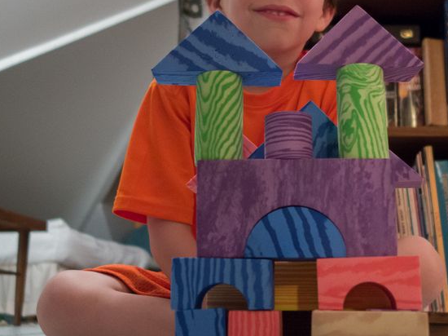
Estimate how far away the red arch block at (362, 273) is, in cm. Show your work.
Opposite edges: (317, 283), (421, 283)
True span ~ 9.2 cm
Span in pixels = 421 - 317 = 104 px
Focal length ~ 620 px
Distance = focal length * true span / span in pixels = 620 * 9.2 / 104 = 54.8 cm
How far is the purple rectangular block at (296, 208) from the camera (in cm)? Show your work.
Opposite edges: (195, 211), (396, 207)
True span ~ 18.8 cm
Span in pixels = sqrt((396 - 195)**2 + (211 - 207)**2) = 201 px
Distance = focal length * true span / span in pixels = 620 * 18.8 / 201 = 58.0 cm
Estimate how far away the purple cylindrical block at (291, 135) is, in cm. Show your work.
Opposite edges: (264, 135), (312, 135)
True span ~ 4.7 cm
Span in pixels = 312 - 264 = 48 px
Distance = focal length * true span / span in pixels = 620 * 4.7 / 48 = 60.7 cm
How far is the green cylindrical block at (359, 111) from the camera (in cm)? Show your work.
Opposite edges: (360, 63), (364, 159)
True span ~ 9.5 cm
Span in pixels = sqrt((364 - 360)**2 + (159 - 63)**2) = 96 px
Distance = focal length * true span / span in pixels = 620 * 9.5 / 96 = 61.4 cm
